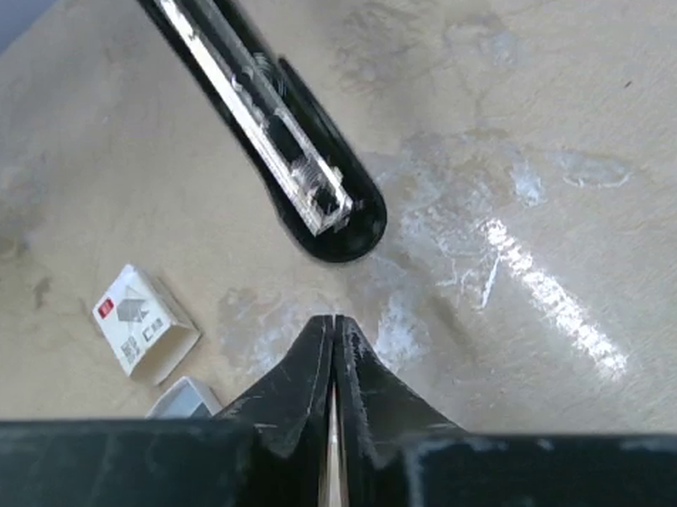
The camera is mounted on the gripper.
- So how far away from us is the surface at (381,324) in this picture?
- approx. 8.0 in
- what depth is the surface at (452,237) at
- approx. 8.1 in
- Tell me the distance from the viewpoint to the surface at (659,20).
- approx. 8.1 in
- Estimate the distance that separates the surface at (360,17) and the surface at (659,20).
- approx. 5.8 in
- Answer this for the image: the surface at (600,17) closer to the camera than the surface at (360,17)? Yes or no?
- yes
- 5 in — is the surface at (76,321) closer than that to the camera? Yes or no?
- no
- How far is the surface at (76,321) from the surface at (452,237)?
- approx. 8.3 in
